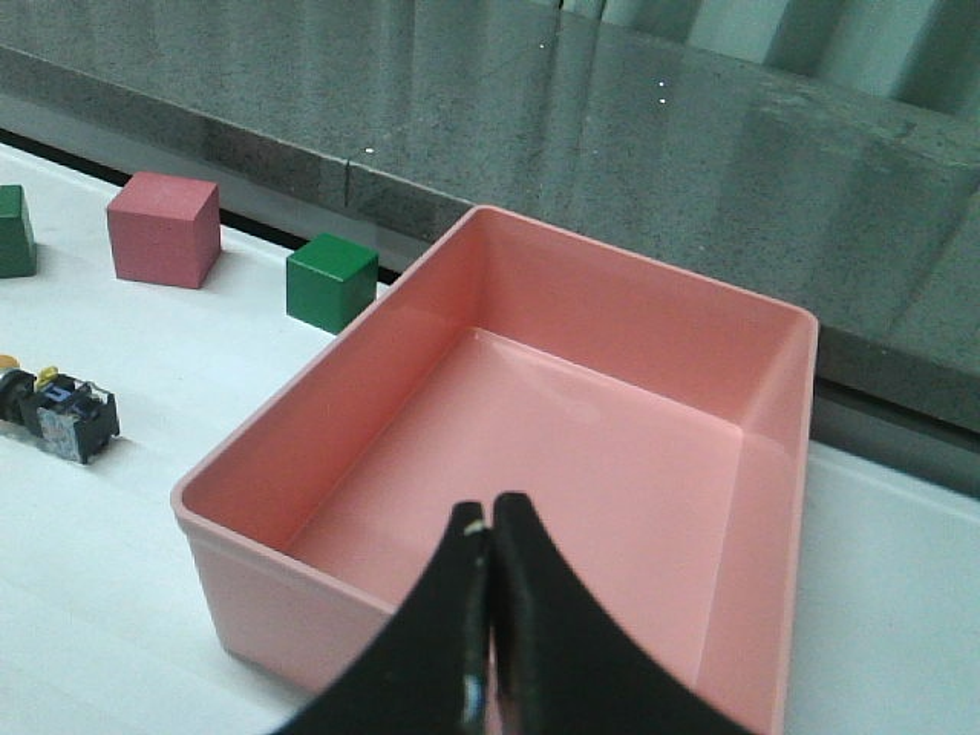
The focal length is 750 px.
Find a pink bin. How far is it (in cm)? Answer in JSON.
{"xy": [504, 444], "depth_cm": 48.5}
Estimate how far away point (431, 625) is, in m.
0.078
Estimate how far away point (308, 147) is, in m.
0.577
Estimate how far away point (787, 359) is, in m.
0.490
